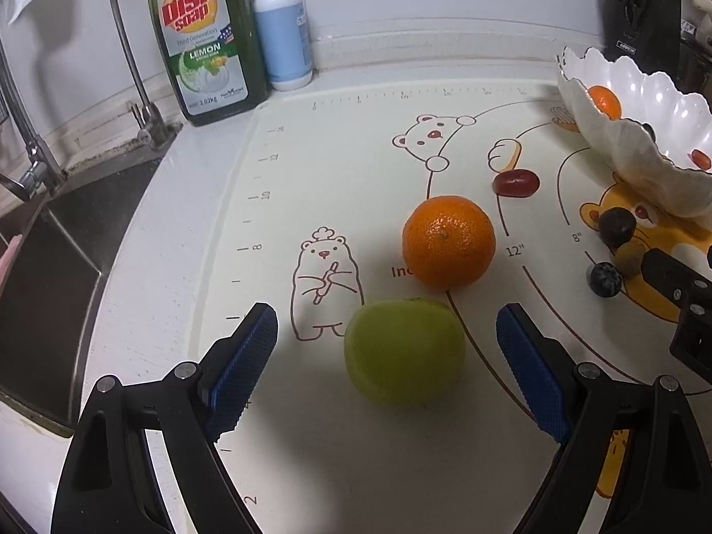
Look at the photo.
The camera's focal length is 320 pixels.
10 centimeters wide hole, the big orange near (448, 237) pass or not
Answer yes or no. Yes.
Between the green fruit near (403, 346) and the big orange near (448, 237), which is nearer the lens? The green fruit.
